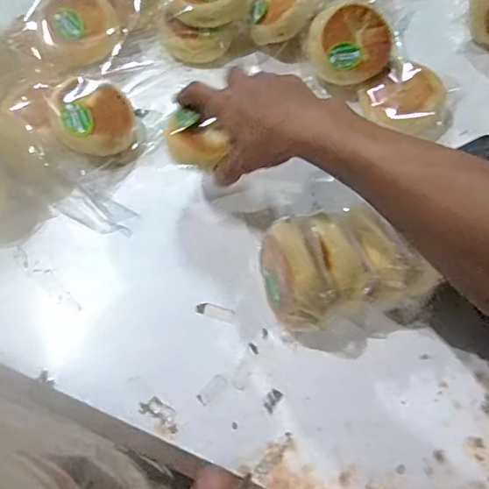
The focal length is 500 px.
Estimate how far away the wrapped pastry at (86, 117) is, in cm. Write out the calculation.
Edge pixels: (49, 117), (135, 117)
Physical span ≈ 9.5 cm
Apparent span = 135 - 49 = 86 px
Depth = focal length × physical span / apparent span = 500 × 9.5 / 86 = 55.2 cm
